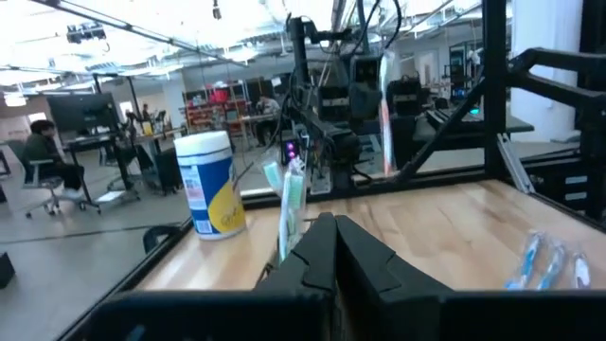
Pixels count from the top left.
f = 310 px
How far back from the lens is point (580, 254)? 0.414 meters
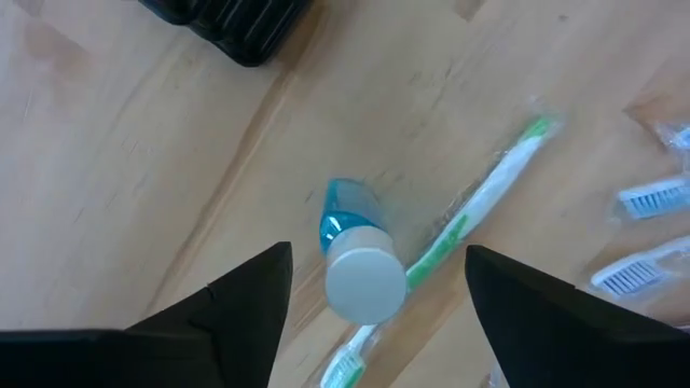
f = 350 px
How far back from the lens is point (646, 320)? 0.062 meters
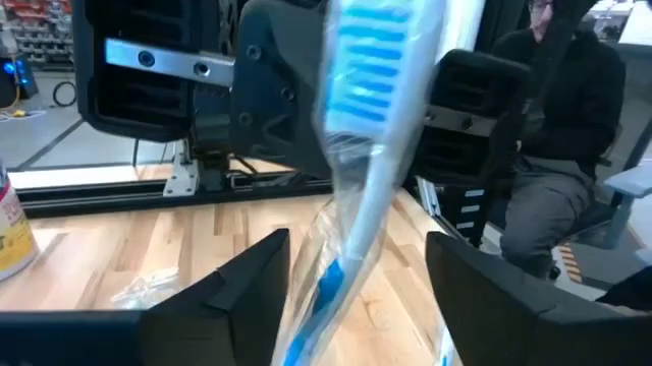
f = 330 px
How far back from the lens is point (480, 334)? 0.075 meters
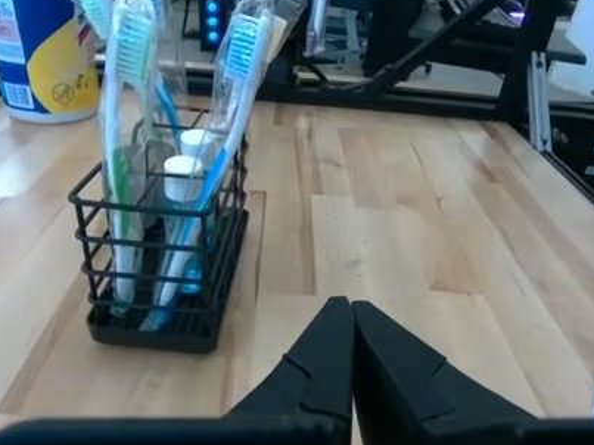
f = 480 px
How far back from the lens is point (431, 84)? 0.776 meters
